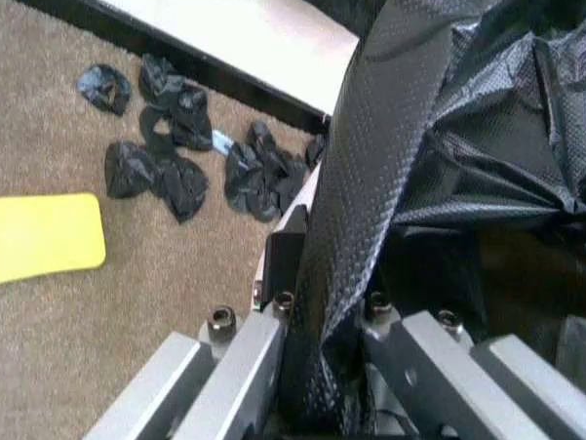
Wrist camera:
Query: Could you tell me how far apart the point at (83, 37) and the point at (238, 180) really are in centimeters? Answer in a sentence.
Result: Going straight from the point at (83, 37) to the point at (238, 180) covers 26.4 centimetres.
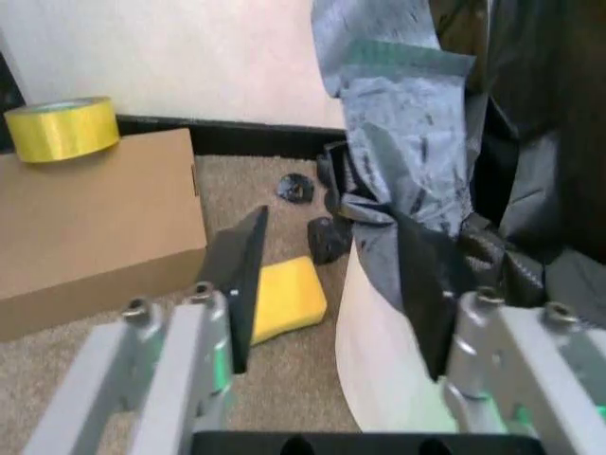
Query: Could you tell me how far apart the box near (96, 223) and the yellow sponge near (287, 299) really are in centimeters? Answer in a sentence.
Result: Going straight from the box near (96, 223) to the yellow sponge near (287, 299) covers 23.0 centimetres.
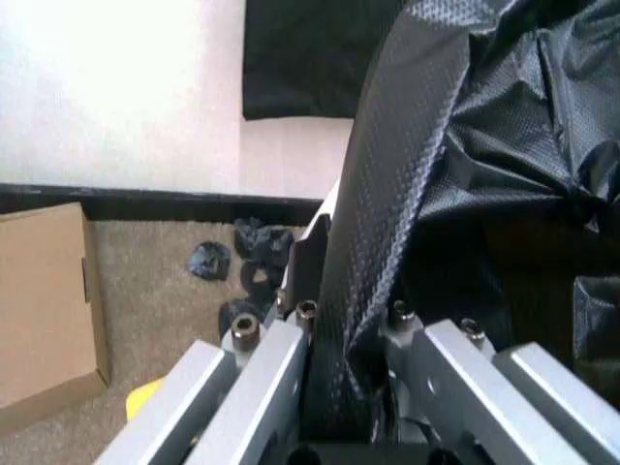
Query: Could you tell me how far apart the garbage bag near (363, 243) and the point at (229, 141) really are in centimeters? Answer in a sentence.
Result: Going straight from the garbage bag near (363, 243) to the point at (229, 141) covers 37.9 centimetres.
